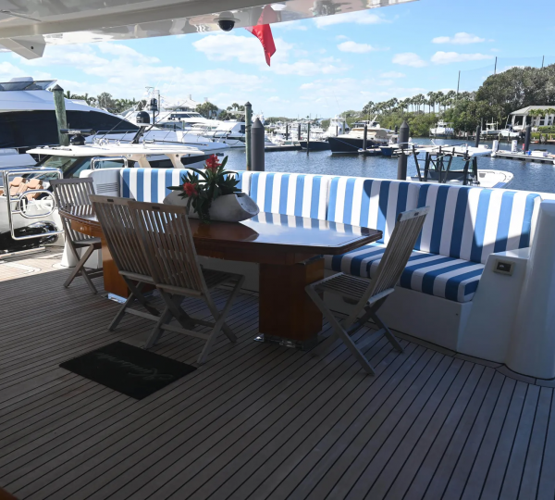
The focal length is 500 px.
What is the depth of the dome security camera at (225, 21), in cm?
415.6
